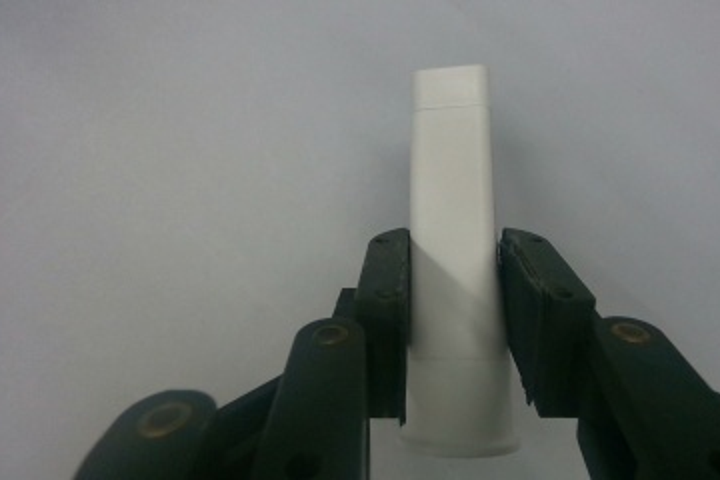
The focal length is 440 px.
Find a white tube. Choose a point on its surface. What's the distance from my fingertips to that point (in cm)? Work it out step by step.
Where the fingertips would meet: pixel (451, 264), depth: about 11.2 cm
White tube: pixel (457, 425), depth: about 8.5 cm
Forward = object depth - fingertip depth = 8.5 - 11.2 = -2.7 cm
Right of the fingertips: about -0.1 cm
Down from the fingertips: about 3.0 cm
Straight-line distance = sqrt(forward^2 + right^2 + down^2) = sqrt((-2.7)^2 + (-0.1)^2 + 3.0^2) = 4.0 cm
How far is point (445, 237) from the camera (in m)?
0.083
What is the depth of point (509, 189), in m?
0.142
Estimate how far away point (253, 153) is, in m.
0.144
